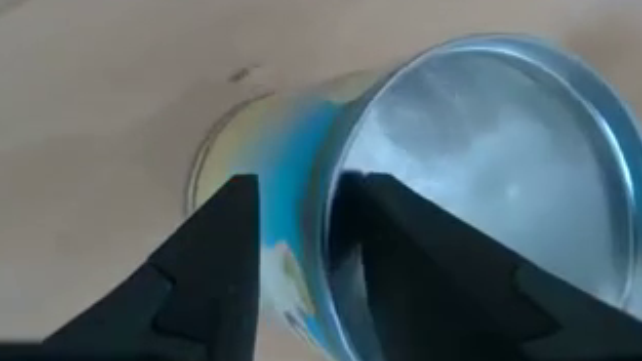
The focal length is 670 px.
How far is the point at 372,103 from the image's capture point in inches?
4.10

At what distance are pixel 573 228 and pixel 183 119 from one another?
106mm

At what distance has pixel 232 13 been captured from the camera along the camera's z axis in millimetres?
191

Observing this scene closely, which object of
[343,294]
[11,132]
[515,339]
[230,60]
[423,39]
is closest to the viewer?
[515,339]

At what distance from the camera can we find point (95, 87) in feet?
0.579

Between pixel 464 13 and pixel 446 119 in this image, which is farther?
pixel 464 13

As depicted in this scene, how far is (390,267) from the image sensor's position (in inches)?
3.69

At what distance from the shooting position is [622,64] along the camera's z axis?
24.9cm

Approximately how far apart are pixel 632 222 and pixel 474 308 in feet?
0.237

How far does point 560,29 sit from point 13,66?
0.596 ft

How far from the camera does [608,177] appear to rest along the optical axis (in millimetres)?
130

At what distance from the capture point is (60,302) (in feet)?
0.575

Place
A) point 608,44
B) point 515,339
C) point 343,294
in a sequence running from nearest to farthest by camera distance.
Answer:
point 515,339 → point 343,294 → point 608,44

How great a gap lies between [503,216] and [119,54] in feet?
0.367

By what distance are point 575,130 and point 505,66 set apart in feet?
0.060

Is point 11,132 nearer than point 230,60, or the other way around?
point 11,132

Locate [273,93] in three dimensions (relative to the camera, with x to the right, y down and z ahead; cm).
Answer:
(-1.5, -2.6, 19.7)

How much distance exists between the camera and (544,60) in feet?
0.398

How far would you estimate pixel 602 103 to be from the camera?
12.6cm

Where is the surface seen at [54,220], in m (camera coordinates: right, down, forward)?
(-0.072, 0.011, 0.174)

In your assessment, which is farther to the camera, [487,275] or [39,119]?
[39,119]

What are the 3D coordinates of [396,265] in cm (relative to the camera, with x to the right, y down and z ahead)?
(1.0, 1.1, 9.1)
